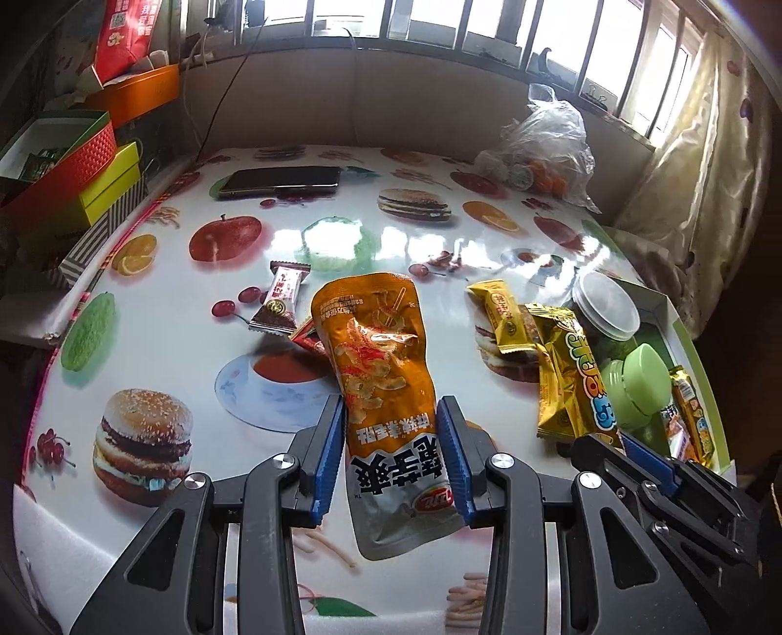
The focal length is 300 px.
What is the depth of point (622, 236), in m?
0.55
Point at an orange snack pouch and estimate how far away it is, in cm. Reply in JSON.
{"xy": [367, 318], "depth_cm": 12.9}
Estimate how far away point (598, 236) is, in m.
0.40
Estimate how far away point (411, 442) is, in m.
0.11
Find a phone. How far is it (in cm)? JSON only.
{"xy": [297, 179], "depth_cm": 34.7}
